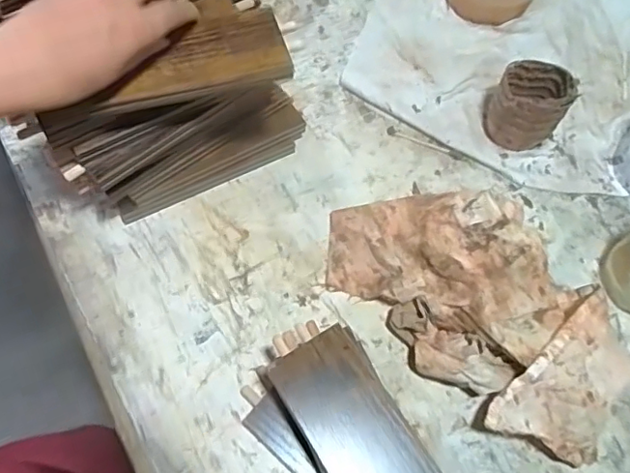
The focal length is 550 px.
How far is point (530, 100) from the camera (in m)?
0.52
